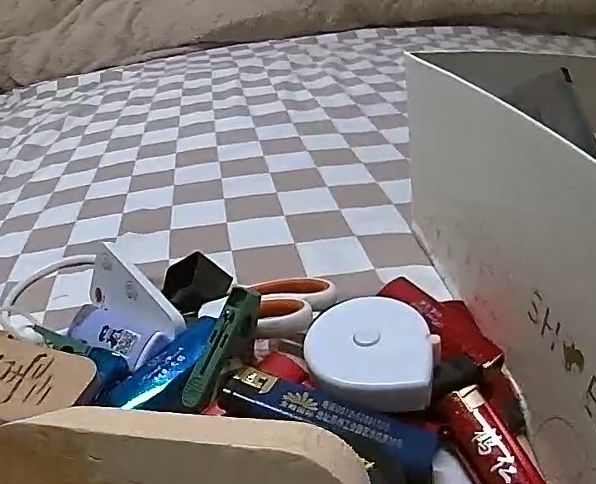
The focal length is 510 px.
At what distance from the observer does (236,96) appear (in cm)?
61.2

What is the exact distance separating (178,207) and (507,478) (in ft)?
0.961

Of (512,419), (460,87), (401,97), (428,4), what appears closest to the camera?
(512,419)

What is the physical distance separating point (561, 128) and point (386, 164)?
179mm

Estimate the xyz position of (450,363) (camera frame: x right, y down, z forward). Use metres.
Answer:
(0.064, 0.046, 0.201)

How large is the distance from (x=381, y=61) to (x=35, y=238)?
557 mm

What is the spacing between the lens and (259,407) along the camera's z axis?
173mm

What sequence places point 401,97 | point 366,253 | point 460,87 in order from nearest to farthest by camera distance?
point 460,87
point 366,253
point 401,97

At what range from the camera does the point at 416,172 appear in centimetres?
30.7

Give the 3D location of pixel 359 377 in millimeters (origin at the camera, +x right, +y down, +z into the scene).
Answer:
(23, 48, 182)

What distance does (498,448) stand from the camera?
166mm

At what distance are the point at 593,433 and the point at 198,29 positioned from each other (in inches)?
36.69

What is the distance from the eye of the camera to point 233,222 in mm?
351

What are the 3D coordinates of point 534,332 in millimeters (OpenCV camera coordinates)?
(93, 30, 182)

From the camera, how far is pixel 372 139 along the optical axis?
0.469 metres

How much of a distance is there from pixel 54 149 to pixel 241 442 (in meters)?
0.552

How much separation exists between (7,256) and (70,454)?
0.317 metres

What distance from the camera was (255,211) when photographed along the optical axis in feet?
1.184

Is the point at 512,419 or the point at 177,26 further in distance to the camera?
the point at 177,26

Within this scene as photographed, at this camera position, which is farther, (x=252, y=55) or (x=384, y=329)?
(x=252, y=55)

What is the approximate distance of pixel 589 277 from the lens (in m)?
0.142

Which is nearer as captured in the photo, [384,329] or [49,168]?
[384,329]

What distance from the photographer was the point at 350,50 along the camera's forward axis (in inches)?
31.09
